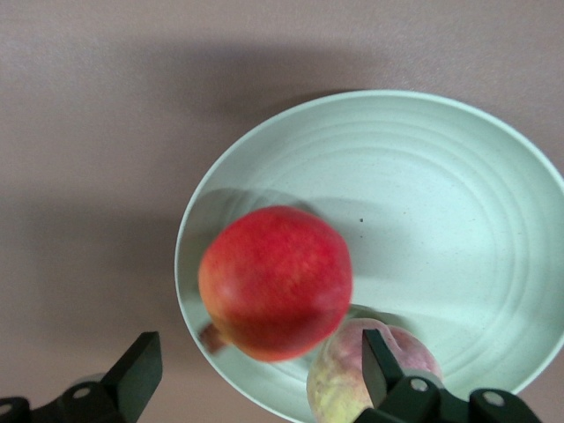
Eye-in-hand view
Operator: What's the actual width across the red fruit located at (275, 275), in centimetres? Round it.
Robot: Around 8 cm, I'd say.
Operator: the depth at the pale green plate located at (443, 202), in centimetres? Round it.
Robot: That's 19 cm.
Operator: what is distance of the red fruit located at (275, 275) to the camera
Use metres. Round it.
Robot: Looks like 0.16 m.
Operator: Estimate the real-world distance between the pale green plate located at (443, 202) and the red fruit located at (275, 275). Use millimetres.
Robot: About 104 mm apart.
